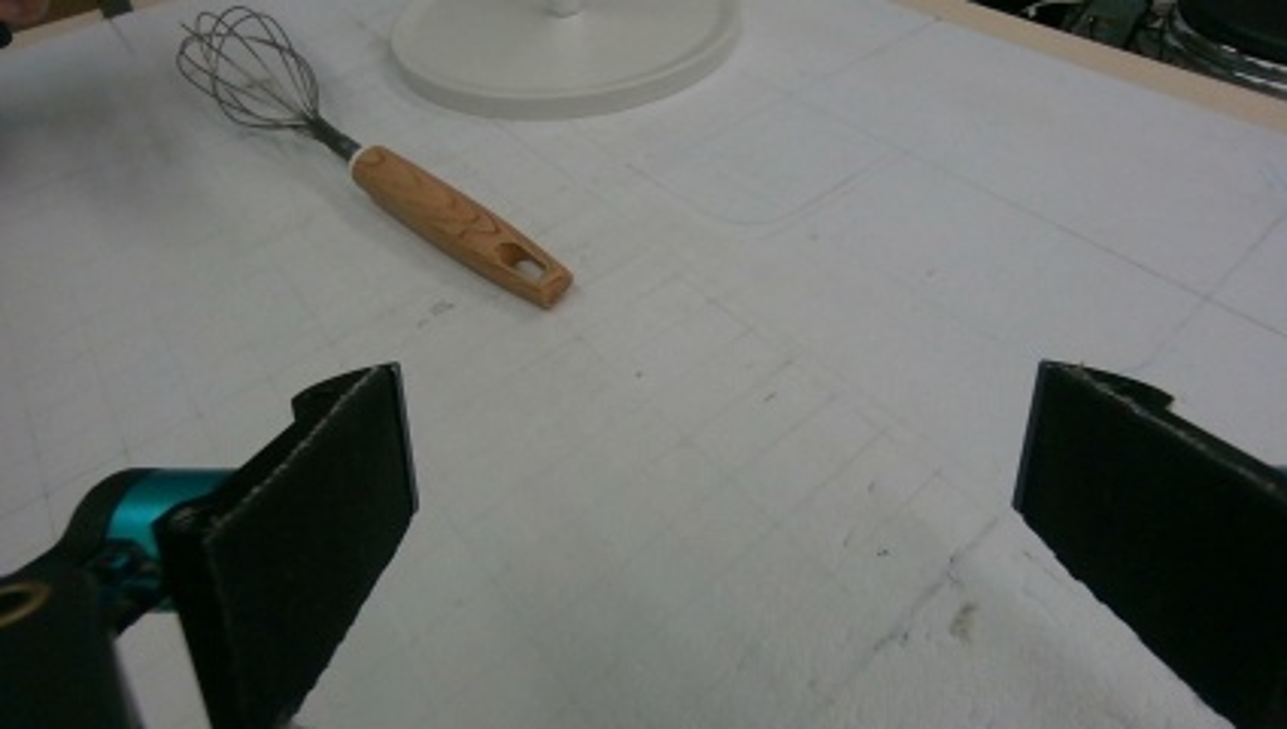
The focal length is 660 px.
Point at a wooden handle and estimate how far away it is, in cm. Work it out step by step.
Location: (417, 198)
Opposite edges: (444, 247), (474, 202)
Apparent size = √((474 - 444)² + (247 - 202)²) = 54 px
Real size ≈ 2.2 cm
Distance = focal length × real size / apparent size = 660 × 2.2 / 54 = 26.9 cm
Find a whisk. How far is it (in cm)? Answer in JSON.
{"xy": [244, 65], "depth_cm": 40.0}
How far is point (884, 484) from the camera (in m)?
0.193
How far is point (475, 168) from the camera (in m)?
0.313
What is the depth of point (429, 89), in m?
0.353
